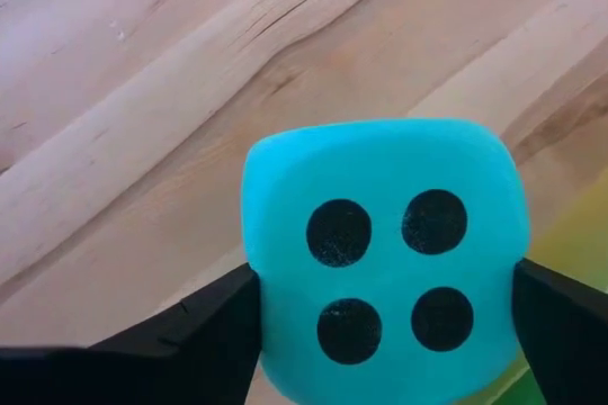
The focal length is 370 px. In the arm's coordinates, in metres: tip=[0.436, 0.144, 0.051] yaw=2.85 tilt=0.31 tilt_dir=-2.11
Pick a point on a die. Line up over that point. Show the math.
Die: pixel (384, 215)
Going straight down, the gripper lands at: (390, 269)
Gap right in the picture ≈ -0.004 m
Gap up in the picture ≈ 0.018 m
Picture right, in the arm's axes = (cos(yaw), sin(yaw)) = (cos(2.85), sin(2.85)) = (-0.958, 0.287)
Picture up, in the arm's axes = (-sin(yaw), cos(yaw)) = (-0.287, -0.958)
Move = gap right * picture right + gap up * picture up = -0.004 * (-0.958, 0.287) + 0.018 * (-0.287, -0.958) = (-0.001, -0.018) m
New position = tip + move = (0.436, 0.144) + (-0.001, -0.018) = (0.435, 0.126) m
Distance to move = sqrt((-0.001)^2 + (-0.018)^2) = 0.018 m
Already lined up (within 0.02 m)? 0.018 < 0.02, so yes
